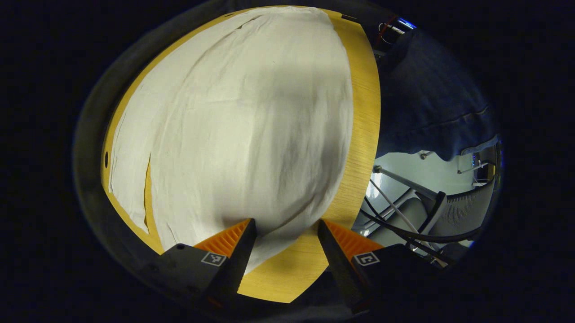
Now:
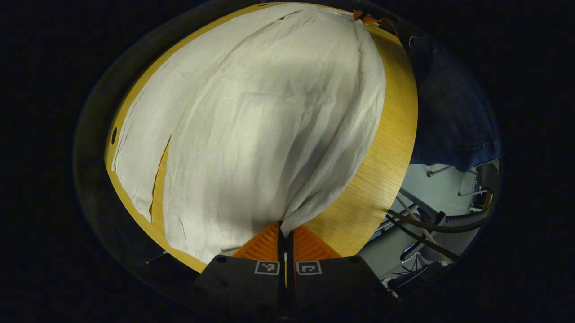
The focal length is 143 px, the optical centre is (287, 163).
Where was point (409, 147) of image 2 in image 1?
[374, 126]
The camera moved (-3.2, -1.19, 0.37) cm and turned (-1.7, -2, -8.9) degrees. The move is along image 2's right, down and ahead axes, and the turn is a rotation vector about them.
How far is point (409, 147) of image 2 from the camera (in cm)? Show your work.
Same point in image 1: (374, 126)
Lens distortion: too large to triangulate
Depth ≈ 11.1 cm
